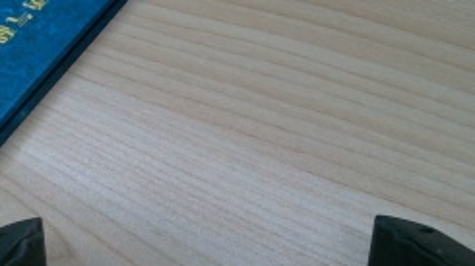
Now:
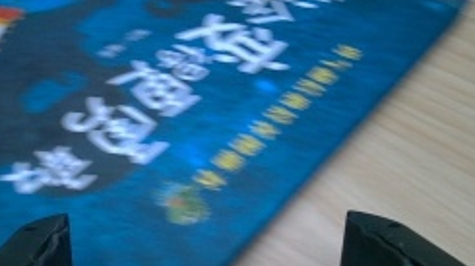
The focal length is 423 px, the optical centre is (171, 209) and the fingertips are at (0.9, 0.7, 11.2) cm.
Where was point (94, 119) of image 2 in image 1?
out of view
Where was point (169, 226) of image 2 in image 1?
out of view
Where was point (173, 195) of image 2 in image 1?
out of view
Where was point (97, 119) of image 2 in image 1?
out of view
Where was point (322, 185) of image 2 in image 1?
[7, 159]
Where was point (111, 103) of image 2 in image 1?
out of view
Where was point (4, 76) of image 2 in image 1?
out of view
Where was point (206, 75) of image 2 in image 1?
out of view
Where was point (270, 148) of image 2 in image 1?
out of view
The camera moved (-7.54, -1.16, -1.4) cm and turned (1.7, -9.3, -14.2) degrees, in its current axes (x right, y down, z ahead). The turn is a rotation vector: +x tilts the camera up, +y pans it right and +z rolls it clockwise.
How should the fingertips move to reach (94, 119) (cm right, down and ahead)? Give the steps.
Same point in image 1: out of view, so can't triangulate
Depth ≈ 15.1 cm
Right of the camera = (x - centre x) × depth / focal length = (94 - 171) × 15.1 / 423 = -2.7 cm
Down from the camera = (y - centre y) × depth / focal length = (119 - 209) × 15.1 / 423 = -3.2 cm
From the fingertips = (right, down, depth) - fingertips = (-2.7, -3.2, 15.1) - (0.9, 0.7, 11.2) = (-3.6, -3.9, 3.9) cm
If I closed now, would that point be between the fingertips? no
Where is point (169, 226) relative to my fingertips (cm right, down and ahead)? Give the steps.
Same point in image 1: out of view, so can't triangulate
Depth ≈ 12.8 cm
Right of the camera = (x - centre x) × depth / focal length = (169 - 171) × 12.8 / 423 = -0.1 cm
Down from the camera = (y - centre y) × depth / focal length = (226 - 209) × 12.8 / 423 = 0.5 cm
From the fingertips = (right, down, depth) - fingertips = (-0.1, 0.5, 12.8) - (0.9, 0.7, 11.2) = (-1.0, -0.2, 1.6) cm
If I closed now, would that point be between the fingertips? no
